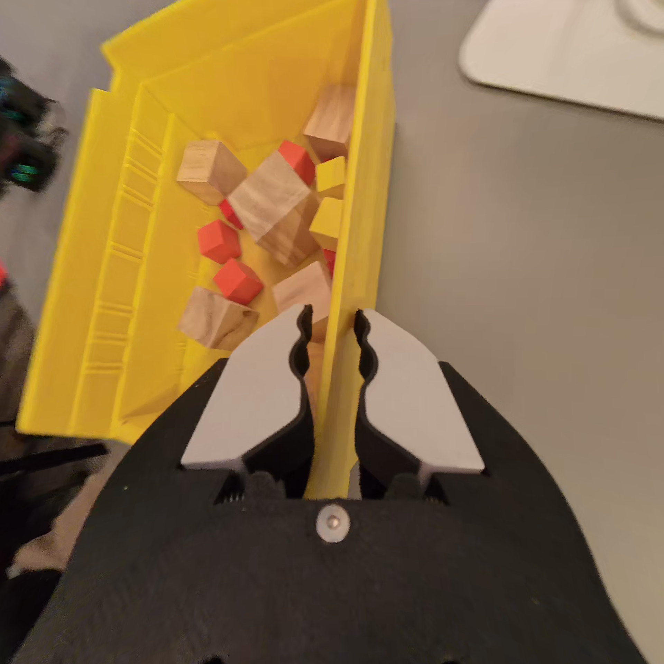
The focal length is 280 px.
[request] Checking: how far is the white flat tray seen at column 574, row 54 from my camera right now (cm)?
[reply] approx. 17.6cm
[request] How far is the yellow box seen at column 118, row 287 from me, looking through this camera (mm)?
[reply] approx. 214mm
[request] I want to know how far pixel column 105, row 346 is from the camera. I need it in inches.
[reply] approx. 8.2in
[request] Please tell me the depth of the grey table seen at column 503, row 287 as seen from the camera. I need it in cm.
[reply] approx. 17.6cm
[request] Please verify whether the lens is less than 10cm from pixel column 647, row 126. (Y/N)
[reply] N
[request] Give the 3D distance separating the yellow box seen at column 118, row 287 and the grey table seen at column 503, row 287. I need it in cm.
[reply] approx. 27.4cm
